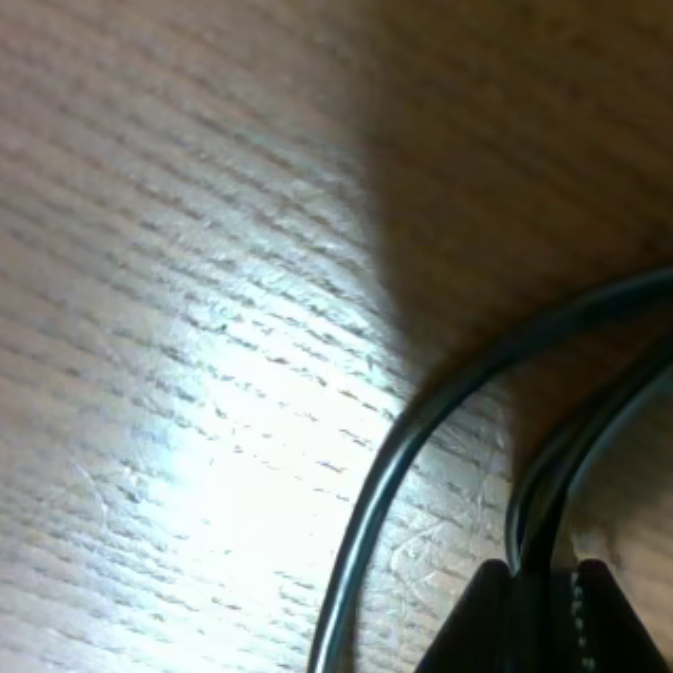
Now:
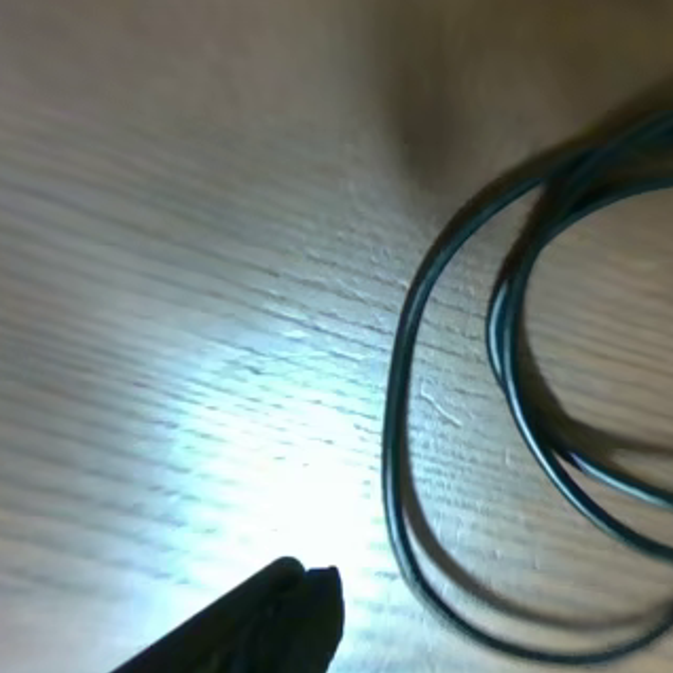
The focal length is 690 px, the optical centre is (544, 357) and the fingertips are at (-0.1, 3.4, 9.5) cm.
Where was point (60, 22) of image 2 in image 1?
out of view
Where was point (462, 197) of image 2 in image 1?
[503, 282]
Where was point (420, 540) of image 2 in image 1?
out of view
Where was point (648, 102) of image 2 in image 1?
out of view
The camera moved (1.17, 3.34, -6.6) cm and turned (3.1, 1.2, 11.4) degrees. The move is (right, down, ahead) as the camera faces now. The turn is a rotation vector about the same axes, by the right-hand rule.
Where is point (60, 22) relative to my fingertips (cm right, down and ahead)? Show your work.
In image 1: out of view, so can't triangulate
Depth ≈ 13.2 cm
Right of the camera ≈ -9.4 cm
Down from the camera ≈ -6.5 cm
Offset = (right, down, depth) − fingertips = (-9.4, -6.5, 13.2) − (-0.1, 3.4, 9.5) = (-9.3, -9.9, 3.7) cm
Between the fingers? no
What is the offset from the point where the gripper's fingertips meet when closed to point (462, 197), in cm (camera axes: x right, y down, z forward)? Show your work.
In image 1: (503, 282)
Lens distortion: small
Without the rotation = (503, 282) rotated by (-3.1, -1.2, -11.4) degrees = (478, 330)
Parallax in y = 330 − 197 = 133 px
Pixels from centre = 330 − 357 = -27 px
Depth = (focal length × move down − pixels from centre × move ahead) / parallax = (690 × 3.34 − (-27) × (-6.6)) / 133 = (2304.6 − 178.2) / 133 = 2126.4 / 133 = 16.0 cm
Right of the camera = (x − centre x) × depth / focal length = (462 − 544) × 16.0 / 690 = -1.9 cm
Down from the camera = (y − centre y) × depth / focal length = (197 − 357) × 16.0 / 690 = -3.7 cm
Offset = (right, down, depth) − fingertips = (-1.9, -3.7, 16.0) − (-0.1, 3.4, 9.5) = (-1.8, -7.1, 6.5) cm
Between the fingers? no
